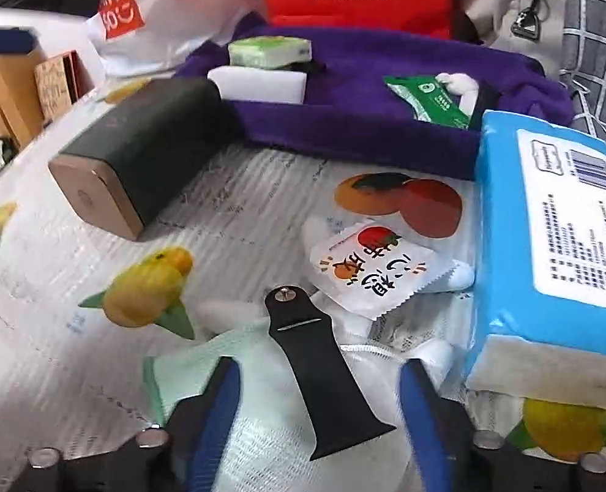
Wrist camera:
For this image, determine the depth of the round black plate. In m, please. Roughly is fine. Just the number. No round black plate in this image.
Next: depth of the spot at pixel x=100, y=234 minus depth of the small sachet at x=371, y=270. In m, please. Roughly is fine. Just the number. 0.07
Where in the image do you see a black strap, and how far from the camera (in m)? x=325, y=380, 0.14 m
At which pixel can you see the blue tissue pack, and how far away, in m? x=564, y=245, 0.13 m
